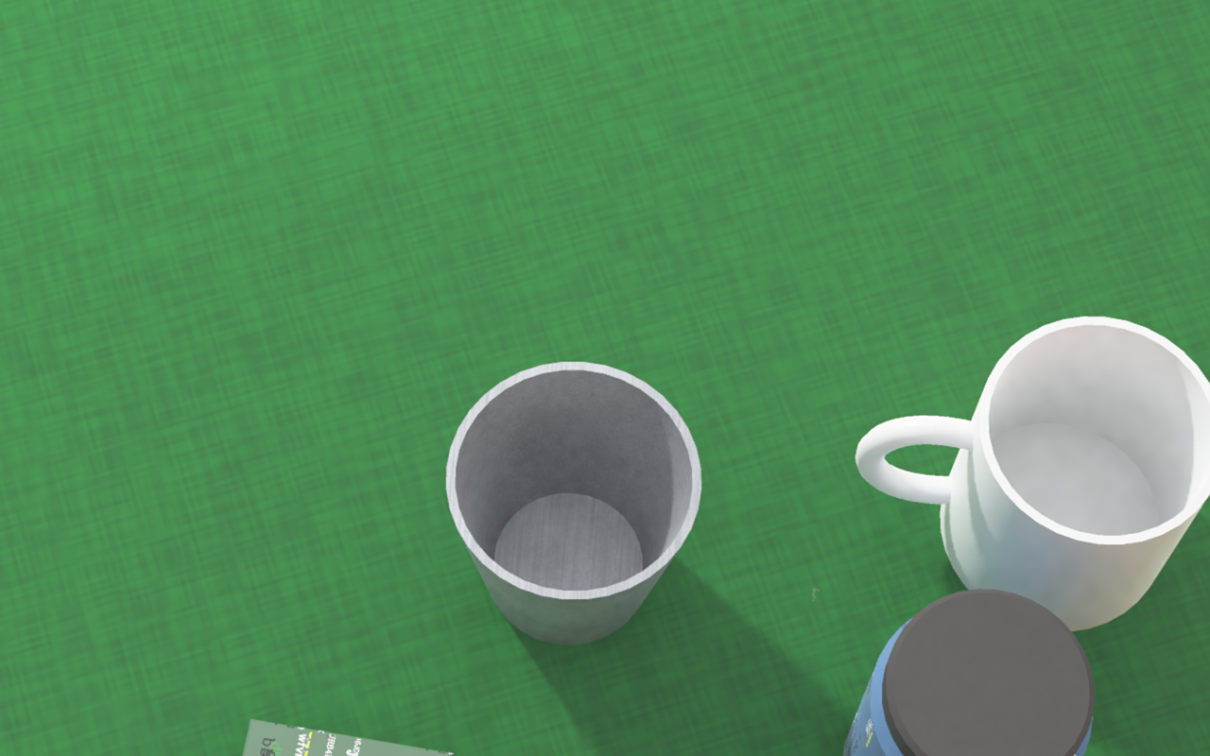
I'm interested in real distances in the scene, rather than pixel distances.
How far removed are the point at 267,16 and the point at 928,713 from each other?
404 mm

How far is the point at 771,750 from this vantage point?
3.262 ft

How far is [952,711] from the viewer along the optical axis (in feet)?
2.918

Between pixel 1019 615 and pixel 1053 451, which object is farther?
pixel 1053 451

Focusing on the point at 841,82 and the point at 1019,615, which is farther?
the point at 841,82

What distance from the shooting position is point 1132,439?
102.7cm

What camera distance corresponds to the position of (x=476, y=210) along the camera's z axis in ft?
3.527

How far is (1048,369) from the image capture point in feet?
3.264

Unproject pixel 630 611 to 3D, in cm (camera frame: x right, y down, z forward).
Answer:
(0.9, 8.2, 98.7)

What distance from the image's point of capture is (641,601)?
3.230 feet

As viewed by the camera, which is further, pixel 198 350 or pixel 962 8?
pixel 962 8

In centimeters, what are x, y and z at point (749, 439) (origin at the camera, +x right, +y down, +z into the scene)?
(5.3, 2.3, 104.1)

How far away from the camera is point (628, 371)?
105.0cm

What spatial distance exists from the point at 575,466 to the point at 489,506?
1.43 inches

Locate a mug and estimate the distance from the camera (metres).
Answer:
(1074, 458), 1.038 metres

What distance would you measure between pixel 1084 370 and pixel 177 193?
0.349 metres

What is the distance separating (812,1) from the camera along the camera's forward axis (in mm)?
1117

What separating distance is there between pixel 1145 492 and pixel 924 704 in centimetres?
18.4
